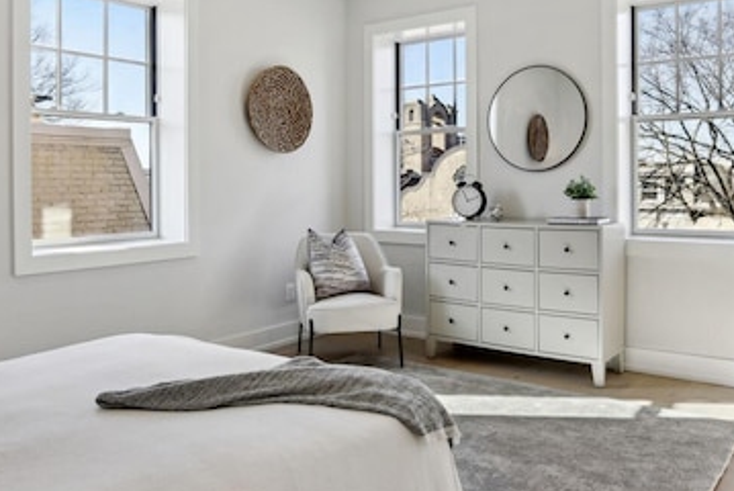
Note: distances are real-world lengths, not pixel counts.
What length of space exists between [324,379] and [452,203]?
2.85 meters

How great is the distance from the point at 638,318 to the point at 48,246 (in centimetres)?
341

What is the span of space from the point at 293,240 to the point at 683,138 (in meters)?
2.69

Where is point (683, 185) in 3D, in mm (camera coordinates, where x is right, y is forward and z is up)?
(1911, 4207, 368)

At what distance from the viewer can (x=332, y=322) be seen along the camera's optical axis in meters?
4.27

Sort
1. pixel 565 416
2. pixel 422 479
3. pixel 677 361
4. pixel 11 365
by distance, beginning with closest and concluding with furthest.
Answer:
pixel 422 479
pixel 11 365
pixel 565 416
pixel 677 361

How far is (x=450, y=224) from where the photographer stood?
15.0 feet

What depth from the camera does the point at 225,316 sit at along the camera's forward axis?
4.66m

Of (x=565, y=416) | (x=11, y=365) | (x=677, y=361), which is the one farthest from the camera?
(x=677, y=361)

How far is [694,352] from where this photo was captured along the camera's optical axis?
411 centimetres

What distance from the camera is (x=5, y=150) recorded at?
3443mm

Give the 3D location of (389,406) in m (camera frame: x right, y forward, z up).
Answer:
(0.07, 2.08, -0.45)

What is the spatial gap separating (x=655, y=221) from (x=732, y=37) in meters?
1.17

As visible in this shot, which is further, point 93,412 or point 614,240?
point 614,240

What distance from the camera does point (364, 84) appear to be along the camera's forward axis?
211 inches

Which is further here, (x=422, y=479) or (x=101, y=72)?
(x=101, y=72)

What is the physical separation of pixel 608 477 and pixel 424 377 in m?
1.52

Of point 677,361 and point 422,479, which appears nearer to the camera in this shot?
point 422,479

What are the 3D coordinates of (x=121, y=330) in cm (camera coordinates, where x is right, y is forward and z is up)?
(-138, 407, -46)

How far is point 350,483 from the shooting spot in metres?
1.81

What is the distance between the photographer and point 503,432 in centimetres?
331

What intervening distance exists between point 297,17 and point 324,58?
0.38 metres

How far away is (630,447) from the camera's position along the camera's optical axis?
10.2ft
